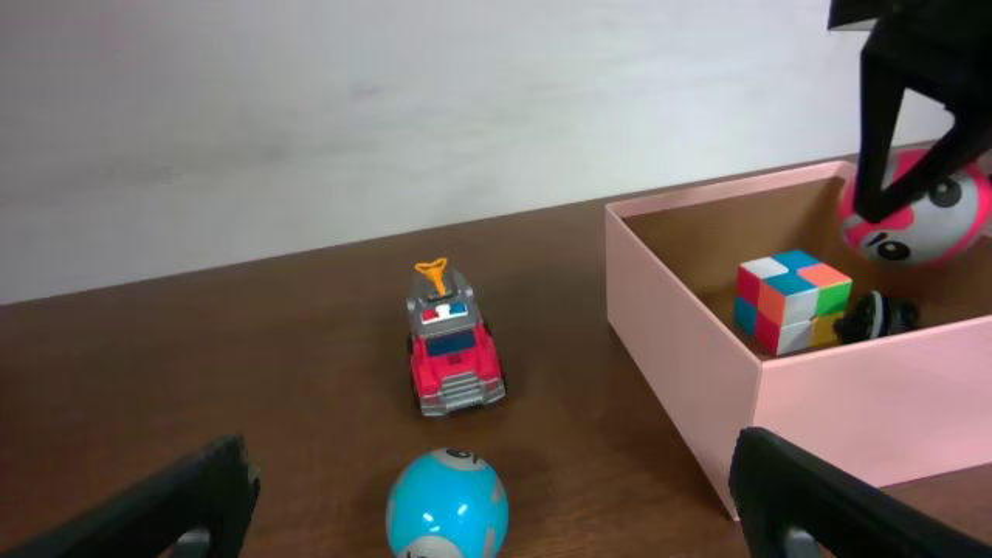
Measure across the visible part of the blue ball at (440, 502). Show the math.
Actual span ~ 5.7 cm
Edge pixels: (388, 502), (507, 502)
Span in pixels = 507 - 388 = 119 px
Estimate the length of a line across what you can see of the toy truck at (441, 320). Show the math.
Actual span ~ 10.6 cm
Edge pixels: (427, 264), (464, 407)
Span in pixels = sqrt((464 - 427)**2 + (407 - 264)**2) = 148 px
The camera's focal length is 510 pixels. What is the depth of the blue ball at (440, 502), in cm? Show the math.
Distance = focal length * actual span / span in pixels = 510 * 5.7 / 119 = 24.4 cm
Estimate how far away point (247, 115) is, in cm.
54.6
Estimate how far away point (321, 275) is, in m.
0.564
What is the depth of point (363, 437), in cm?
34.2
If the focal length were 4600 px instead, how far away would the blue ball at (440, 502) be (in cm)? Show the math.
Distance = focal length * actual span / span in pixels = 4600 * 5.7 / 119 = 220.3 cm
